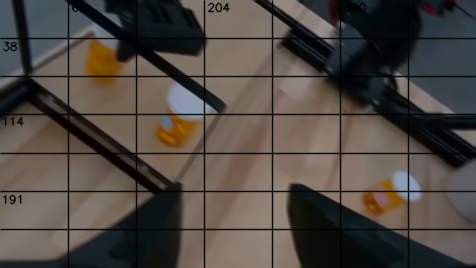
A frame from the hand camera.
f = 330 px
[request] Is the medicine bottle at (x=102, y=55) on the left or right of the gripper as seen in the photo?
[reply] Left
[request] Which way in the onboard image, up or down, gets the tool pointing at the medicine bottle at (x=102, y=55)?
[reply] Up
